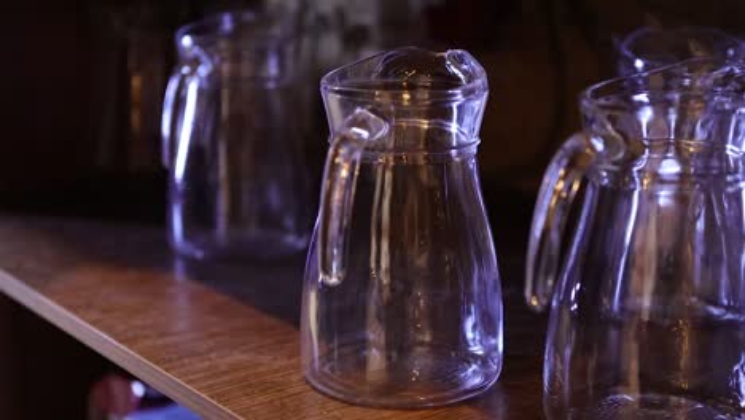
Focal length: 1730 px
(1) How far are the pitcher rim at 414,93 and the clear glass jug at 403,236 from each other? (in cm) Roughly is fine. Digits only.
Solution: 9
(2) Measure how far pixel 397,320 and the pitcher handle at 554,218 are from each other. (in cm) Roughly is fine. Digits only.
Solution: 14
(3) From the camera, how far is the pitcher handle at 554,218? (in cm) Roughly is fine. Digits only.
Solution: 95
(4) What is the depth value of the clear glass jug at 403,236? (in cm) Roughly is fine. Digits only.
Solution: 103
